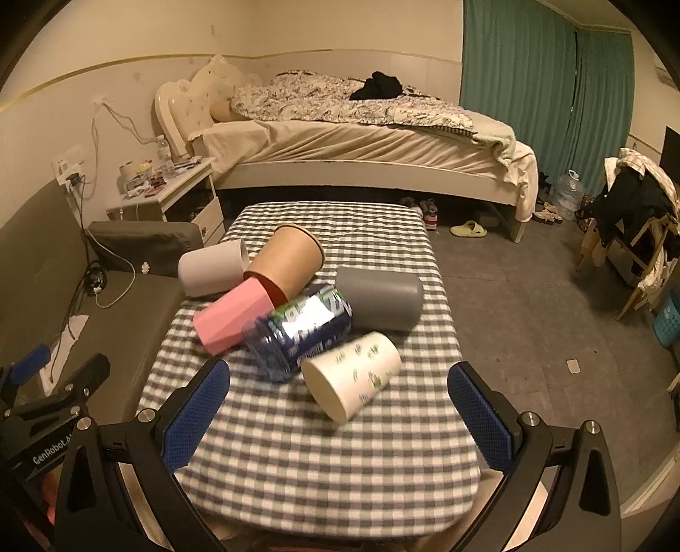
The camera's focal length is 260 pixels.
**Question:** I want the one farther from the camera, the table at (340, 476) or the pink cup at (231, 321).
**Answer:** The pink cup

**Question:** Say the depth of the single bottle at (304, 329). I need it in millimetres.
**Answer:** Approx. 256 millimeters

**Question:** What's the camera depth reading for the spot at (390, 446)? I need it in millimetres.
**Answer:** Approx. 222 millimeters

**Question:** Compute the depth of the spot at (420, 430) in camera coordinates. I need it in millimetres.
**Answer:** Approx. 231 millimeters

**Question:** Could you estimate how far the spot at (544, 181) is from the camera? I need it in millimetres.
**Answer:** Approx. 2229 millimeters

